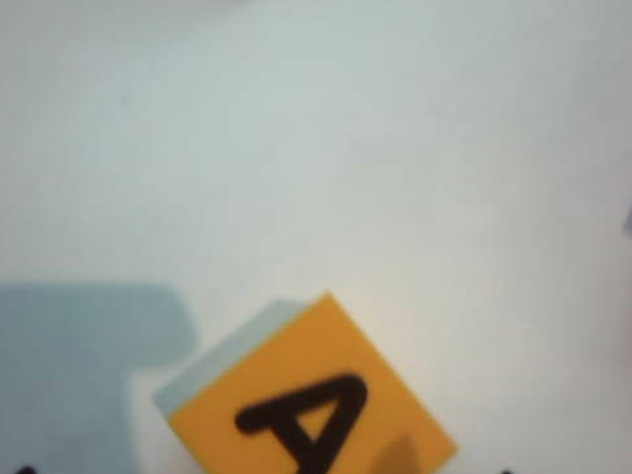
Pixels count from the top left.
Operator: For this photo, is the table seen at (415, 141) or the block seen at (309, 447) closer to the camera?
Robot: The block
Operator: I'd like the distance from the camera to point (72, 197).
Robot: 7.7 inches
Operator: Please determine how far apart the block seen at (309, 447) and the table seen at (415, 141) are.
Robot: 4.5 inches
Operator: Is point (63, 206) less than 3.2 inches from the camera? Reply YES or NO.
Robot: NO
Operator: Find the real distance, not the image one, between point (72, 197) and point (628, 430).
Robot: 7.8 inches
Operator: Point (606, 63) — depth?
Robot: 8.4 inches
